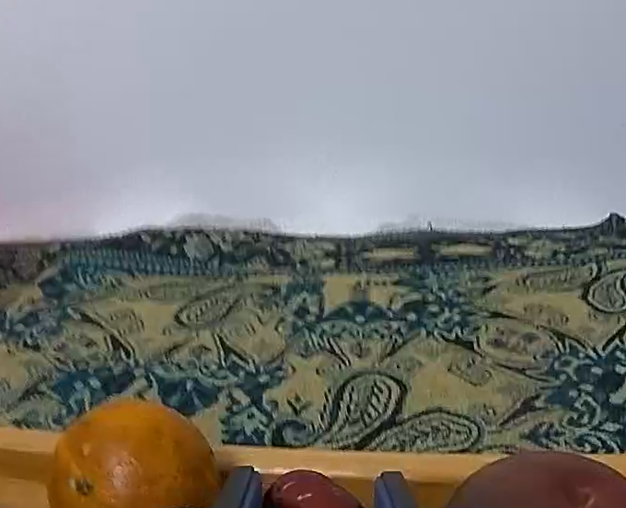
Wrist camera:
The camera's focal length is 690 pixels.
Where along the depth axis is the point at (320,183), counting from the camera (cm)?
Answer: ~56.2 cm
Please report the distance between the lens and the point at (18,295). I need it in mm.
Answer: ~420 mm
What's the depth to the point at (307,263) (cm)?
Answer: ~43.7 cm
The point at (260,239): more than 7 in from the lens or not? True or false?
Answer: True
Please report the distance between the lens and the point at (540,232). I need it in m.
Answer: ~0.481 m
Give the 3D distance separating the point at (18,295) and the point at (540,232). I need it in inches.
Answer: ~14.3 in
